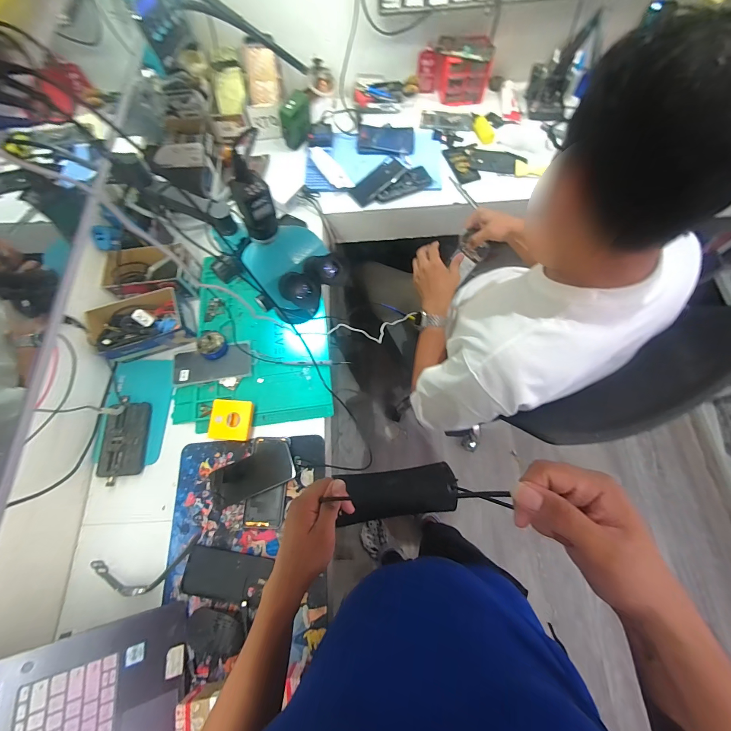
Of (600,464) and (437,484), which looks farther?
(600,464)

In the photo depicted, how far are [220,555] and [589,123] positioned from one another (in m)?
0.846

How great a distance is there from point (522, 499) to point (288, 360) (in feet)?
1.880

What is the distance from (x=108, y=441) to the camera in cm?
66.9

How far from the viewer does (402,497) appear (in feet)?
1.844

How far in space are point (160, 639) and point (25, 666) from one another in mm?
164

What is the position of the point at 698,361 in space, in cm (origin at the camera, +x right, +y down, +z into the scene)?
(53.3, -0.7, 52.2)

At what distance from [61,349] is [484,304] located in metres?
0.779

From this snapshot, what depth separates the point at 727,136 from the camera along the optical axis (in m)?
0.289

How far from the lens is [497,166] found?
0.906 meters

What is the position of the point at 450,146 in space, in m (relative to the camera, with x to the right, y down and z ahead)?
(0.245, -0.627, 0.935)

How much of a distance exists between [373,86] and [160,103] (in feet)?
2.184

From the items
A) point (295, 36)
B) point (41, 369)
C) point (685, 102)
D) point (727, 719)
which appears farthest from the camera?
point (295, 36)

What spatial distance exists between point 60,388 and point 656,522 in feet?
6.219

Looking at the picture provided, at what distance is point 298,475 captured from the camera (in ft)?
2.111

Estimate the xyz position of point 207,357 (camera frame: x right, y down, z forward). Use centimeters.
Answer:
(-34.3, -1.7, 70.7)

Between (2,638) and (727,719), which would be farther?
(2,638)

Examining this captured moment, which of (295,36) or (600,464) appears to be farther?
(600,464)

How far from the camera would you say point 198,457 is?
2.200ft

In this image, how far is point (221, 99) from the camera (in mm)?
890

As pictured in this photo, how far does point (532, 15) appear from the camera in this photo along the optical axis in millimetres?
873

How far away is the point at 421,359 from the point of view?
0.716m

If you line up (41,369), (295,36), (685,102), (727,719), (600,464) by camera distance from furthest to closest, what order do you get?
(600,464) > (295,36) > (41,369) > (685,102) > (727,719)
